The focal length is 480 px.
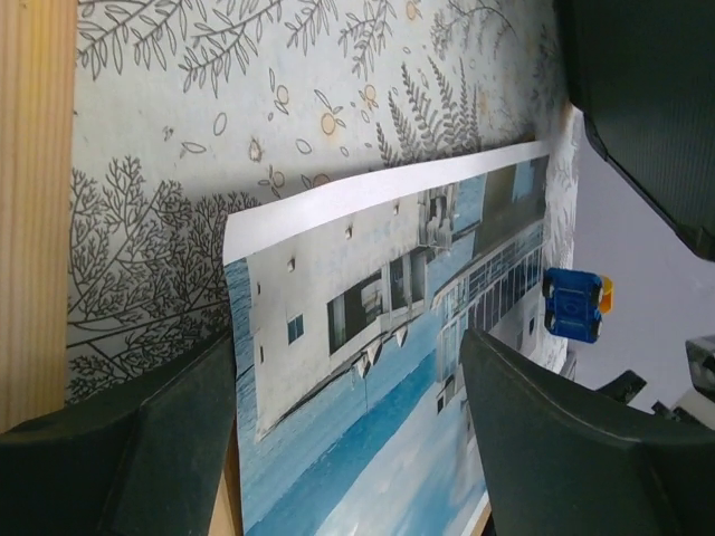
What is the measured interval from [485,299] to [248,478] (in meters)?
0.24

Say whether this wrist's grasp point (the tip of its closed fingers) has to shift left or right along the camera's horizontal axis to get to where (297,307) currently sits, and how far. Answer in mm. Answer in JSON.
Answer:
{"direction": "left", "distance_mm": 20}

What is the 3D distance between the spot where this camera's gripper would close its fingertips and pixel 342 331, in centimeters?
4.8

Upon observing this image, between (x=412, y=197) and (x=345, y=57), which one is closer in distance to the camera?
(x=345, y=57)

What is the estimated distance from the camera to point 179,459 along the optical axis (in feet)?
0.30

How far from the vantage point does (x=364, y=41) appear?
0.656 ft

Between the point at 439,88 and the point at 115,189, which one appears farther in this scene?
the point at 439,88

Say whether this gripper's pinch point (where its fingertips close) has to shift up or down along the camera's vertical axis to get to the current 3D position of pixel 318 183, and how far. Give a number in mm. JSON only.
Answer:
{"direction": "up", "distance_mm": 53}

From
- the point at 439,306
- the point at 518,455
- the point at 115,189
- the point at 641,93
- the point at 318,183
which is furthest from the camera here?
the point at 641,93

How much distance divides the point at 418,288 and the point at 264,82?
0.447ft

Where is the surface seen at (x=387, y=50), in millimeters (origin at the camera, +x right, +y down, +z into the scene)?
(13, -97, 215)

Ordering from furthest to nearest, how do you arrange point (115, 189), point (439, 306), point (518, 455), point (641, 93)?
point (641, 93) > point (439, 306) > point (115, 189) > point (518, 455)

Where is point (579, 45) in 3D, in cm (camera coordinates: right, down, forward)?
(20.2, -20.3, 43.3)

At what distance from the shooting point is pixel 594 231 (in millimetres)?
717

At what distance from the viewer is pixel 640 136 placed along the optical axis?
40.2 cm

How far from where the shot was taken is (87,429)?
0.225 ft

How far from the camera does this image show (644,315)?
71.7 centimetres

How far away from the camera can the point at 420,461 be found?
28.2 centimetres

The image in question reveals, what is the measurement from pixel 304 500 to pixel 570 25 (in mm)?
455

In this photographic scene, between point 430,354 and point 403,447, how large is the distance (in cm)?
5.3

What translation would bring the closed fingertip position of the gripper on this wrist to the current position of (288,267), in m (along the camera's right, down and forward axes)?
(-0.022, -0.021, 0.016)

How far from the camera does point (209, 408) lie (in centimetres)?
10.9

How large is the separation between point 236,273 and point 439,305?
0.16m

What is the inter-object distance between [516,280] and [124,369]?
1.156 feet

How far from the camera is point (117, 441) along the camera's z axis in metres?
0.07

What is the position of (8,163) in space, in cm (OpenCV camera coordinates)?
(-6.9, -2.1, 9.5)

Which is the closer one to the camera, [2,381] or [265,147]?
[2,381]
